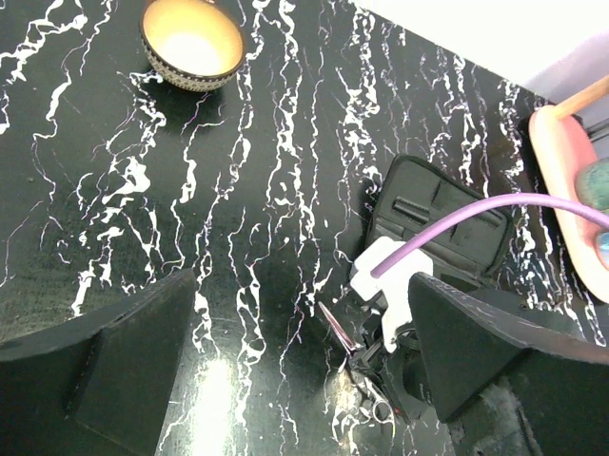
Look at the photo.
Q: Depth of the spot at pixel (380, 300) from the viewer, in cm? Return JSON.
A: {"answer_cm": 26}
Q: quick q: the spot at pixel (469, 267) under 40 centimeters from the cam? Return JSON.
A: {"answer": false}
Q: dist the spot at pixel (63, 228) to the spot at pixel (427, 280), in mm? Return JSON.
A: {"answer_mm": 339}
